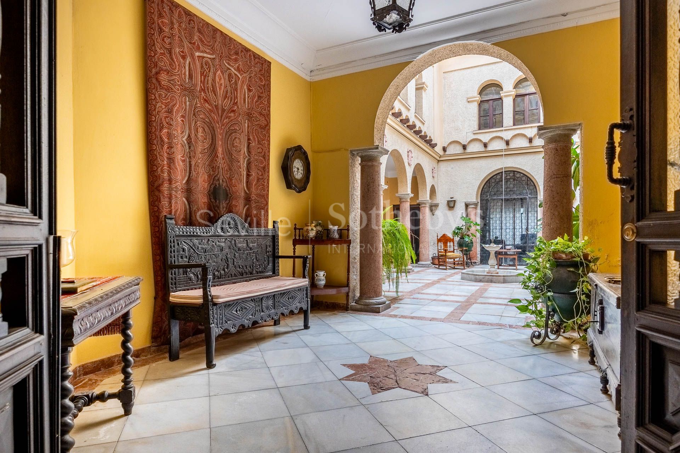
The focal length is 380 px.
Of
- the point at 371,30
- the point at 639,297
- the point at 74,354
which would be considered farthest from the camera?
the point at 371,30

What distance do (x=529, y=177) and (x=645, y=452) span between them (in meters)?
13.5

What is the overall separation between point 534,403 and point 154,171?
3.26 metres

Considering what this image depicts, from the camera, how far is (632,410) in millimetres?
1077

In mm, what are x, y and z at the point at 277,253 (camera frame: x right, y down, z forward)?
(-747, 328, 4535)

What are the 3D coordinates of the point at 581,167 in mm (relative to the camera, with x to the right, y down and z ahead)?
(2529, -618, 3975)

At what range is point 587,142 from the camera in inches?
153

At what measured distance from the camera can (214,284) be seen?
365 cm

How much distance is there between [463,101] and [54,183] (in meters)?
14.4

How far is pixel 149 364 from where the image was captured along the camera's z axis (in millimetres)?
2973

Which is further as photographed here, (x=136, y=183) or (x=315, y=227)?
(x=315, y=227)

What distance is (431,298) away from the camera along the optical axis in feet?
20.0

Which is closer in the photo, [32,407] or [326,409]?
[32,407]

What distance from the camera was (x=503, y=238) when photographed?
537 inches

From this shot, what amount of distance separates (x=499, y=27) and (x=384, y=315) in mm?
3674

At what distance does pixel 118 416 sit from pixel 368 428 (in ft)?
4.57

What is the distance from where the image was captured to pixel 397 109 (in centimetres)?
961

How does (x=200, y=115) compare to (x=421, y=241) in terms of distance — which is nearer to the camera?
(x=200, y=115)

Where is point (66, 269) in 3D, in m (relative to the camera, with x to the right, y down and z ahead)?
(-1.78, 0.28, 2.47)

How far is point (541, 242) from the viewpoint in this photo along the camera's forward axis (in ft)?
12.2

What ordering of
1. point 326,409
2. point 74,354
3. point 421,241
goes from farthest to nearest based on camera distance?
1. point 421,241
2. point 74,354
3. point 326,409

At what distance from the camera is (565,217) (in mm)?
4062

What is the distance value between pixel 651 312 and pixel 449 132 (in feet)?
44.8
